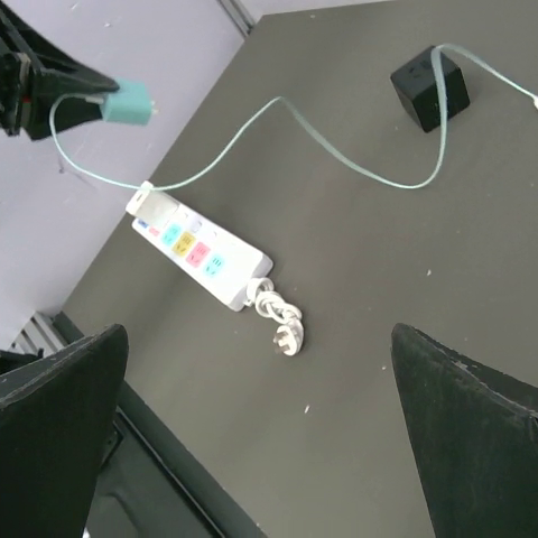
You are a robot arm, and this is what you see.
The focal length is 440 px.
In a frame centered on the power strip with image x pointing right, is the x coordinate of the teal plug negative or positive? negative
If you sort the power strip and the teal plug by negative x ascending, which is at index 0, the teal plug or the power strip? the power strip
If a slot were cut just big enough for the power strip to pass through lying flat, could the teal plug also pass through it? yes
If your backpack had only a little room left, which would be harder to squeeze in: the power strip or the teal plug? the power strip
